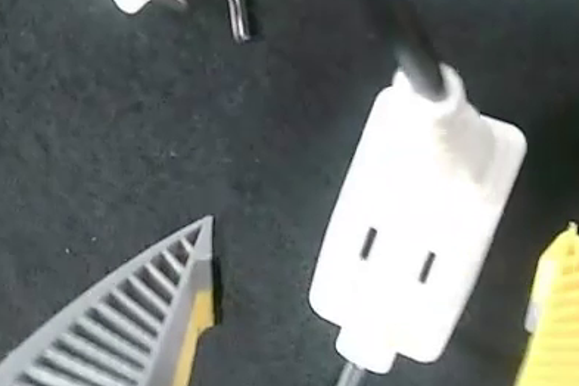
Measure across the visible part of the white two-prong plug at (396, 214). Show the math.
True size ≈ 2.5 cm
Endpoints: (341, 193), (487, 249)
Size in pixels = √((487 − 341)² + (249 − 193)²) = 156 px
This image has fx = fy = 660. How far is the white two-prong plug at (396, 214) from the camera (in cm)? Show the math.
Depth = focal length × true size ÷ size in pixels = 660 × 2.5 ÷ 156 = 10.6 cm
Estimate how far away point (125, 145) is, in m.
0.139
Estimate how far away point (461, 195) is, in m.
0.108
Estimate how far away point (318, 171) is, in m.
0.126
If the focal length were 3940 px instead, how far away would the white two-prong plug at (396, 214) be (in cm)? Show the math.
Depth = focal length × true size ÷ size in pixels = 3940 × 2.5 ÷ 156 = 63.1 cm
